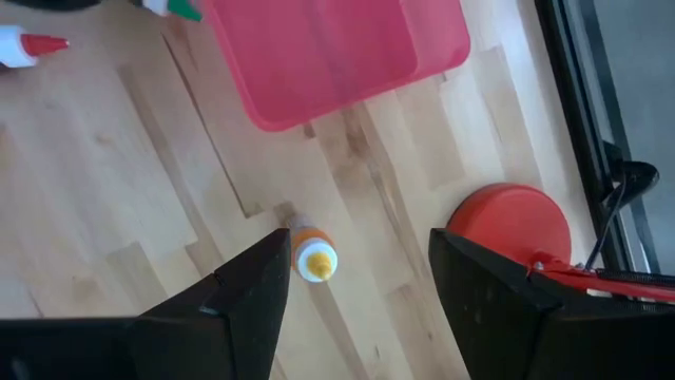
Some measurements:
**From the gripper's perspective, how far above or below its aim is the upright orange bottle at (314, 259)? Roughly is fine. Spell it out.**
Down: six centimetres.

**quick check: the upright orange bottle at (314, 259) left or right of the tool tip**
Left.

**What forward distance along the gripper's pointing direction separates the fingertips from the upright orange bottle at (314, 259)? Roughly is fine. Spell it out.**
Ten centimetres.

